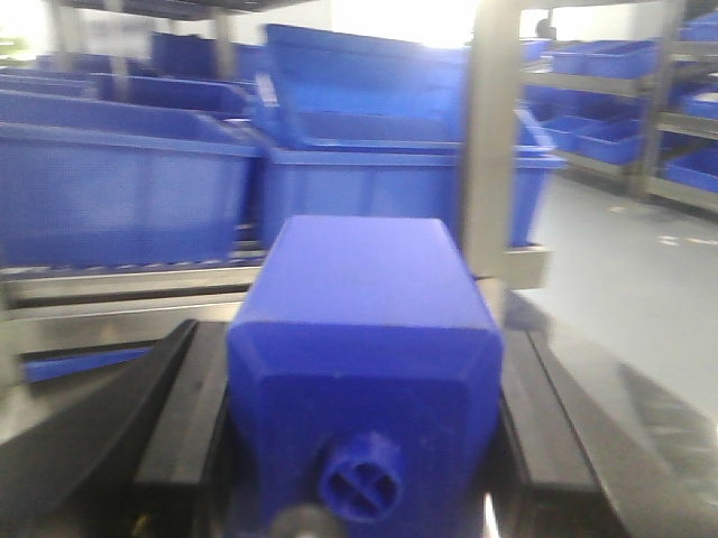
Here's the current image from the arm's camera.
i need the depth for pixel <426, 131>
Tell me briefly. Estimated at 985mm.
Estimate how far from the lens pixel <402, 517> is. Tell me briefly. Estimated at 86mm.
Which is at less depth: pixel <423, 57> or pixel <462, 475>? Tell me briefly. Pixel <462, 475>, by the look of it.
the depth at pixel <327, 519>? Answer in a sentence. Pixel <327, 519> sits about 81mm away.
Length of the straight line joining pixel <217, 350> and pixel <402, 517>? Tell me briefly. Roughly 42mm.
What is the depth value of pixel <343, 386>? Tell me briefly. Close to 80mm.
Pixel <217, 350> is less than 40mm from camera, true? no
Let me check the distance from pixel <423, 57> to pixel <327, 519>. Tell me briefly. Straight line: 1051mm.
